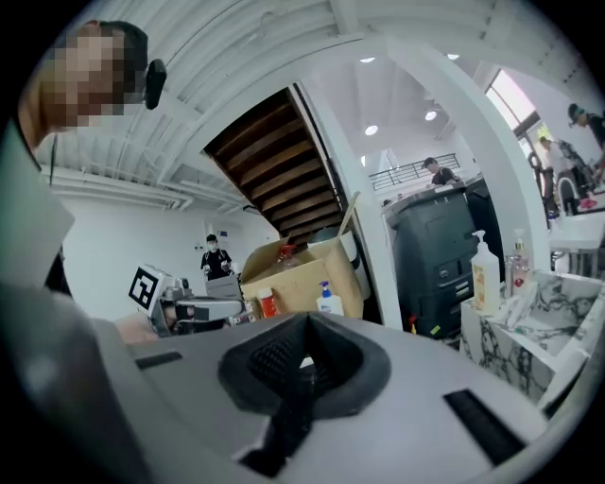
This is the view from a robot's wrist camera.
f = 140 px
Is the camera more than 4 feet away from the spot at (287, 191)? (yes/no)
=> yes
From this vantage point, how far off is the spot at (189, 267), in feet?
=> 6.7 feet
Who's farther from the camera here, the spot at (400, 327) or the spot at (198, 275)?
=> the spot at (198, 275)
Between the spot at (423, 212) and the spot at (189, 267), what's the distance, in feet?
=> 10.2 feet
